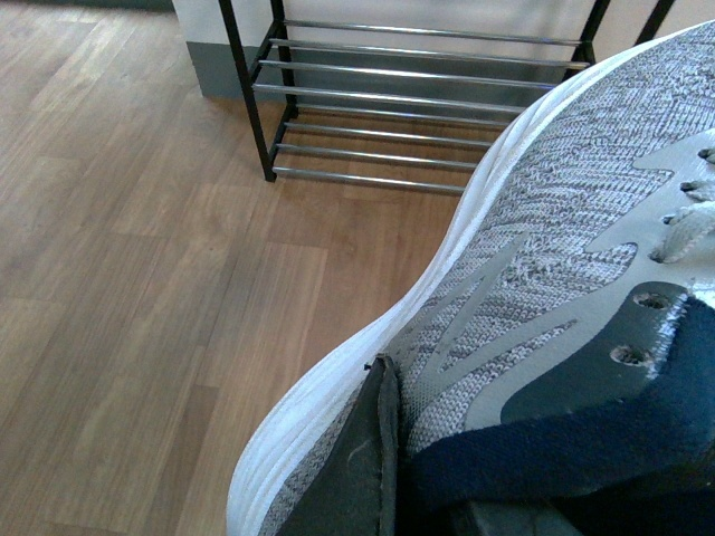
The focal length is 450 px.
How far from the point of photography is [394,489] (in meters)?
0.061

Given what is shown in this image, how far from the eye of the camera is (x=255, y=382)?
59.5cm

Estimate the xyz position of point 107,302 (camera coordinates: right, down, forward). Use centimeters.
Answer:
(-37.6, 4.2, 66.8)

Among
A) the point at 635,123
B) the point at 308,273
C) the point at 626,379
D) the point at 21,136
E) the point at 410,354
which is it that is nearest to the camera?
the point at 626,379

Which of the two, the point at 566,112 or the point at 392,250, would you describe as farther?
the point at 392,250

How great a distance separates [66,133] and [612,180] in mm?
1036

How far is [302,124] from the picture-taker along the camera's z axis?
83.7cm

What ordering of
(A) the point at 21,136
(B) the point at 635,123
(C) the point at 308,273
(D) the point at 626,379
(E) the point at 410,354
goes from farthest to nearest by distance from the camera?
1. (A) the point at 21,136
2. (C) the point at 308,273
3. (B) the point at 635,123
4. (E) the point at 410,354
5. (D) the point at 626,379

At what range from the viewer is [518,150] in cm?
15.3

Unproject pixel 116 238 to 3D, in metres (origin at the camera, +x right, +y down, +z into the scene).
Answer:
(-0.397, -0.059, 0.732)

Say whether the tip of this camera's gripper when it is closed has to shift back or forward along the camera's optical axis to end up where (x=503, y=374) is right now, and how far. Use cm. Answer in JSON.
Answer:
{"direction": "back", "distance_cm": 3.1}

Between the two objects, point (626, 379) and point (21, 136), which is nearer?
point (626, 379)

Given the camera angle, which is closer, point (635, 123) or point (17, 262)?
point (635, 123)

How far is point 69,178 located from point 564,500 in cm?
95.3

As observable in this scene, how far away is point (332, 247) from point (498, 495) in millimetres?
655

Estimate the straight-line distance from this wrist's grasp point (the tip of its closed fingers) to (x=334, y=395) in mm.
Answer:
33

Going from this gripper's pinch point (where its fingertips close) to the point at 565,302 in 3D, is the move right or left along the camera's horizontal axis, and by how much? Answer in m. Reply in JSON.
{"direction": "right", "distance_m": 0.028}

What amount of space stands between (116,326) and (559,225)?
0.678m

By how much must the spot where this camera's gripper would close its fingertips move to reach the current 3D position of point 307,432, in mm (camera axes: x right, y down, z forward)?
(-22, 20, 16)

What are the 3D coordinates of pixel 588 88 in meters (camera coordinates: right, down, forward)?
(0.078, -0.062, 0.149)

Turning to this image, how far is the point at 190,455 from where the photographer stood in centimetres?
55.0

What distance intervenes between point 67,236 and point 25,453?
0.348m

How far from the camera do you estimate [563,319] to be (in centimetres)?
7.5

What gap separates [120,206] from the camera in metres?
0.770

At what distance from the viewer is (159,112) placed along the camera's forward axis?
0.914 metres

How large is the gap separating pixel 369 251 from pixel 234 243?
8.61 inches

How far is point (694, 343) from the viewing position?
0.204 feet
